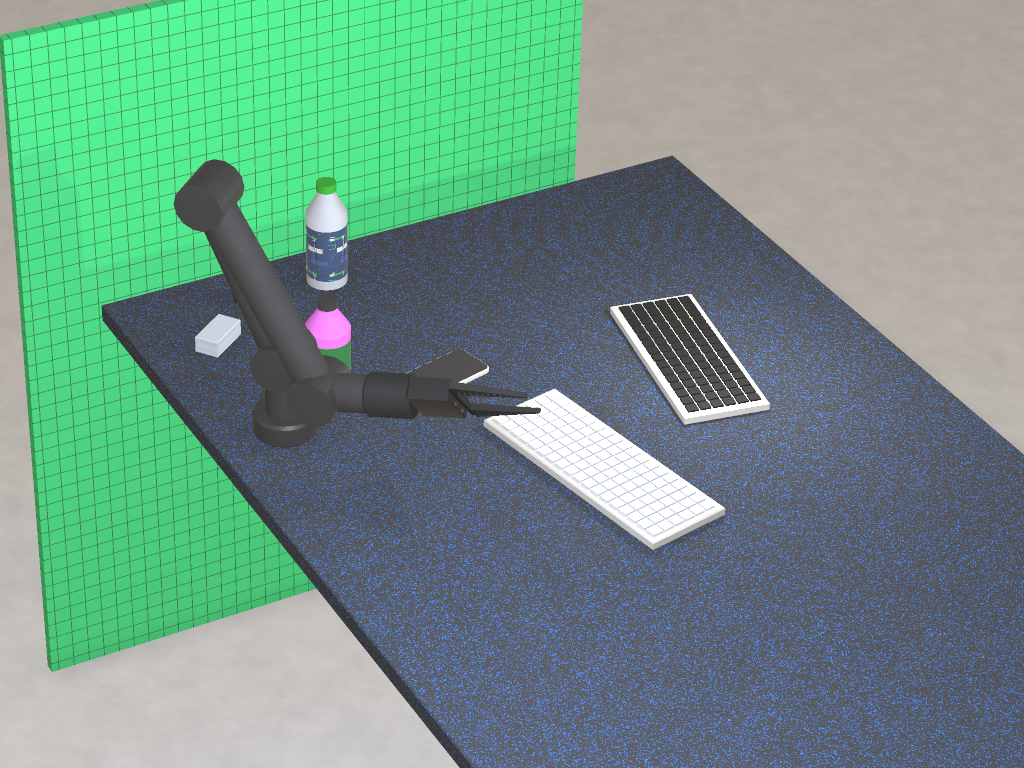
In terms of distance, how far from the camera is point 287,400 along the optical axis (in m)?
4.04

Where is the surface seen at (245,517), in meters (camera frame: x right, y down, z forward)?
(-0.466, 0.233, 5.188)

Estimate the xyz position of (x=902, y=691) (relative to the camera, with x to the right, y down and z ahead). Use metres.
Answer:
(0.489, 0.385, 3.716)

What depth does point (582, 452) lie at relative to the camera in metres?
4.09

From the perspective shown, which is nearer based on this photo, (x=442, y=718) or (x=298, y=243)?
(x=442, y=718)

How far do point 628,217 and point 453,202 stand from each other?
0.50 meters

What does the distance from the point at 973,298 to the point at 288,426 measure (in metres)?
2.50

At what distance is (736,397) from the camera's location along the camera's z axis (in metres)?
4.21

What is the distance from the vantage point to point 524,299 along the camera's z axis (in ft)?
14.57

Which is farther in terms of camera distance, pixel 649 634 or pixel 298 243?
pixel 298 243

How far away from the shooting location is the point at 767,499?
4042 millimetres

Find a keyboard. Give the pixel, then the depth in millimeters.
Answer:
(689,359), 4290 millimeters

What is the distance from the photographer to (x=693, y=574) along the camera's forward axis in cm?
390.1

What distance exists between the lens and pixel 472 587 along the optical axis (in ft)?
12.68

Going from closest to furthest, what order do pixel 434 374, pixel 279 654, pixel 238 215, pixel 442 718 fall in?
pixel 442 718
pixel 238 215
pixel 434 374
pixel 279 654

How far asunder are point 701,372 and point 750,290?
26.5 centimetres

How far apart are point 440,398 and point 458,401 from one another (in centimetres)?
4.3

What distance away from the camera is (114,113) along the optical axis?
462.1 centimetres
